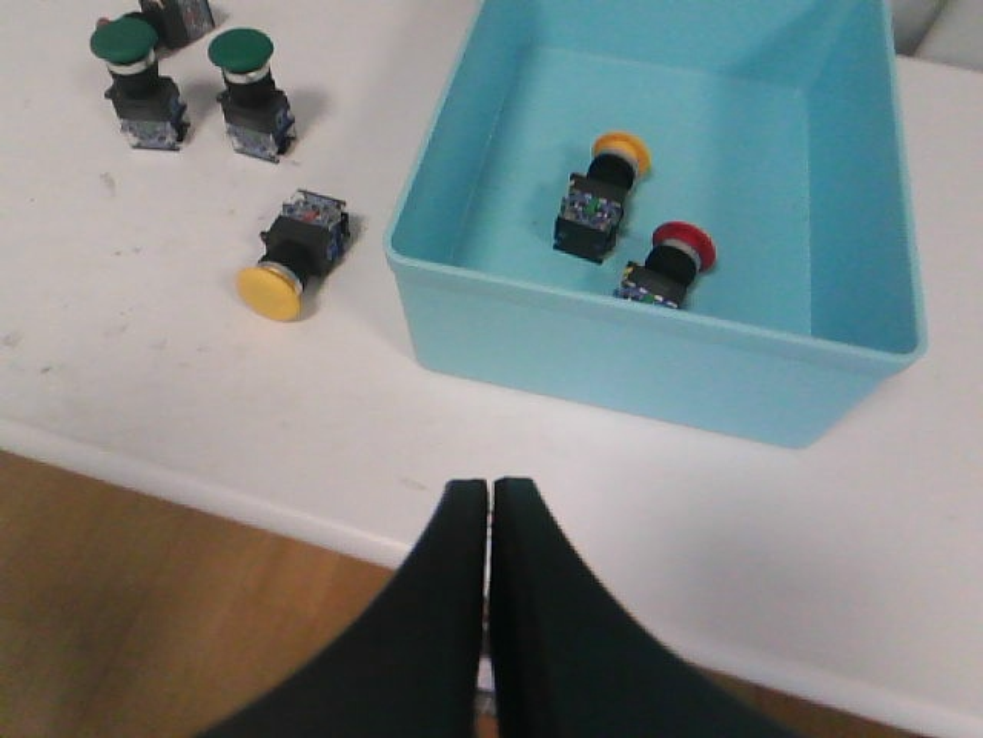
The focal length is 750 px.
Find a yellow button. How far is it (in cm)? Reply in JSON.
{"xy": [268, 291], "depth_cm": 42.1}
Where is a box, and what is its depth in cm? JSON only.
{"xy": [759, 100], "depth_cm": 55.6}
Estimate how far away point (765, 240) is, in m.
0.485
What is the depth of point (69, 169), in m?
0.484
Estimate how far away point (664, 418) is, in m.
0.411
